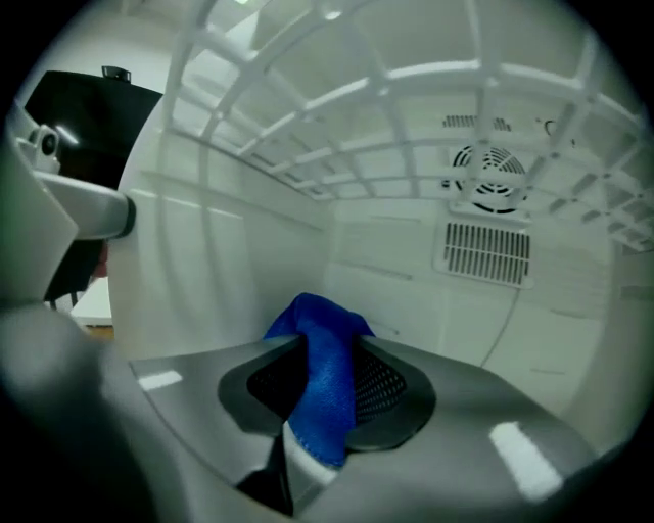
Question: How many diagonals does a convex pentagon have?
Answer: Five diagonals.

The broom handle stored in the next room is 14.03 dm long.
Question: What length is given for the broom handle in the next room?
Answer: The broom handle is given as 14.03 dm long.

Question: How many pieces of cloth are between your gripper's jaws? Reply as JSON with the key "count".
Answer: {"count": 1}

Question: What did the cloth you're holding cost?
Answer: Can't tell from the photo.

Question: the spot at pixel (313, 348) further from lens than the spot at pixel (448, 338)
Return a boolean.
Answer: False

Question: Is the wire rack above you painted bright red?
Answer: No, the rack is white.

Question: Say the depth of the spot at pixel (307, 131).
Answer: 0.138 metres.

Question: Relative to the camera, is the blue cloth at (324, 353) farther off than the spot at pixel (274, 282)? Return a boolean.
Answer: False

